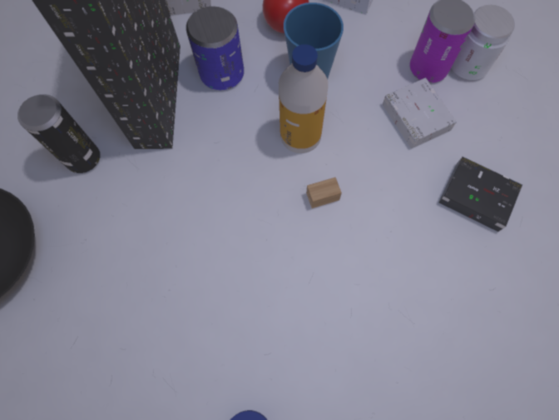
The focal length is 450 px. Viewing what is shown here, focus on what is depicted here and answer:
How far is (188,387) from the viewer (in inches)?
22.96

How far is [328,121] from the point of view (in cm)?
71.4

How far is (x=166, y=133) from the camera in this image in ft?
2.19

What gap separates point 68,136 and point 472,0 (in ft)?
2.33

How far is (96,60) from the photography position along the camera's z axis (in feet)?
1.66

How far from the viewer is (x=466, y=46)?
2.229 feet

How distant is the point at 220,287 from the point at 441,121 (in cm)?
41.5

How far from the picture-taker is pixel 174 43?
0.72 meters

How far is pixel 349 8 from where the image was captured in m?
0.79

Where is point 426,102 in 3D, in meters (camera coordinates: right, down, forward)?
(0.230, -0.168, 0.691)

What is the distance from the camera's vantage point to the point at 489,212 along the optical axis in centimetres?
62.7

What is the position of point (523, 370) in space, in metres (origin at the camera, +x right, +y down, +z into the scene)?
(0.324, 0.213, 0.580)

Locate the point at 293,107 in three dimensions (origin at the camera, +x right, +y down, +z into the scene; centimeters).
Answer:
(1.8, -13.2, 57.9)

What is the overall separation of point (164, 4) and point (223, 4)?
0.524 ft

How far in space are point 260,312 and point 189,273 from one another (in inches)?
4.49

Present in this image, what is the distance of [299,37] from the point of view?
69.8 cm

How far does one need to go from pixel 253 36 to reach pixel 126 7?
304 mm
